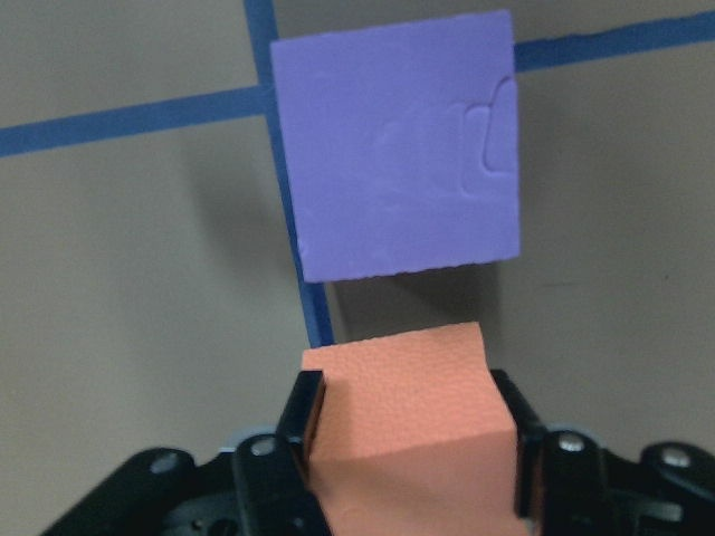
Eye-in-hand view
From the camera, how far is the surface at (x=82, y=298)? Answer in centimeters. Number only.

20.6

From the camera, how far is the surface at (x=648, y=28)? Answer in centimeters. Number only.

18.2

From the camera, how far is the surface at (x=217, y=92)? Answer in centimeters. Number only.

18.6

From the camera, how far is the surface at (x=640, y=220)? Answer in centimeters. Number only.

20.0

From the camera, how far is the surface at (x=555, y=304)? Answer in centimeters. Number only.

20.8

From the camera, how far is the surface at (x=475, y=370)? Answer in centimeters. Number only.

15.1

